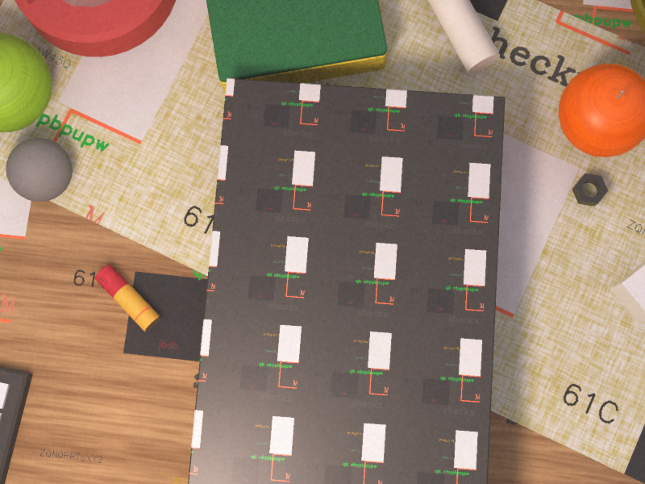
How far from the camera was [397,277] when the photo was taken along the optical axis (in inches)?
23.95

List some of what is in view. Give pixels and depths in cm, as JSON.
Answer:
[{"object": "battery", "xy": [127, 298], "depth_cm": 65.3}, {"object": "ball", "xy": [39, 169], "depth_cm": 64.0}, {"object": "nut", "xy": [597, 183], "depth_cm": 66.8}]

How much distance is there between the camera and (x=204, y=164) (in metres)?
0.68

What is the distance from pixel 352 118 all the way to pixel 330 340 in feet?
0.47

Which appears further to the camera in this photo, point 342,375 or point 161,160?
point 161,160

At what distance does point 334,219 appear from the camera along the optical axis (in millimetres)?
615

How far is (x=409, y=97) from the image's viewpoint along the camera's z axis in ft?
2.06

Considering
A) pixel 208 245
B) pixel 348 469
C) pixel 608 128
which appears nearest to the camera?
pixel 348 469

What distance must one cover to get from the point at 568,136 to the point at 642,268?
9.8 centimetres

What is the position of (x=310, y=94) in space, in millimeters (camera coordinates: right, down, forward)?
(-7, -94, 630)

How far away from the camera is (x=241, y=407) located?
1.956ft

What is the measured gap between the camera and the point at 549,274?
66.5 cm

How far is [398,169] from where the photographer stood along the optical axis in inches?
24.42

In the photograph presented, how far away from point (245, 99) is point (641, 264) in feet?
0.93

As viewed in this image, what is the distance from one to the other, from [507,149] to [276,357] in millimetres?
220

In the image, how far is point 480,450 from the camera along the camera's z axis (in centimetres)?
59.0

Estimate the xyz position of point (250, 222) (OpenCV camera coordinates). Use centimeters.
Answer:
(-4.5, -1.2, 61.6)

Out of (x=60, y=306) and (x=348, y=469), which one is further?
(x=60, y=306)
